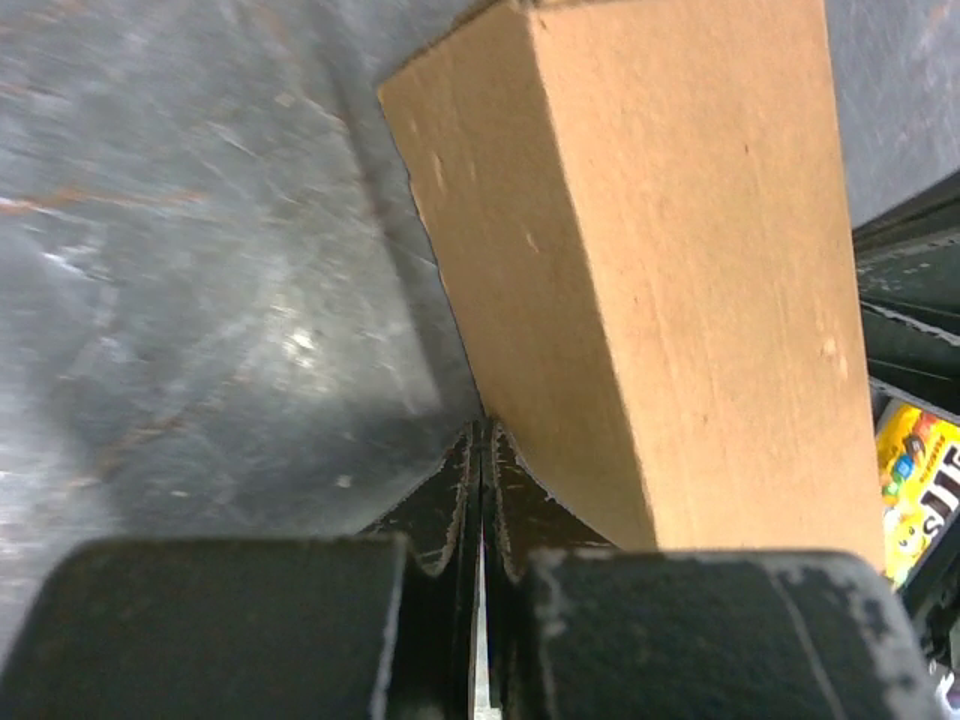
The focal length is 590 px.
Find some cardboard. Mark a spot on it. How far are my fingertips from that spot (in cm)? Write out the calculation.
Where the fingertips would meet: pixel (479, 438), depth ≈ 14.9 cm
Cardboard: pixel (624, 165), depth ≈ 10.2 cm
Forward = object depth - fingertip depth = 10.2 - 14.9 = -4.7 cm
Right of the fingertips ≈ 2.6 cm
Down from the fingertips ≈ -5.3 cm
Total distance = sqrt(forward^2 + right^2 + down^2) = sqrt((-4.7)^2 + 2.6^2 + (-5.3)^2) = 7.5 cm
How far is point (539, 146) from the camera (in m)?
0.096
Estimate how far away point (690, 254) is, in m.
0.114
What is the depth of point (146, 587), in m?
0.033
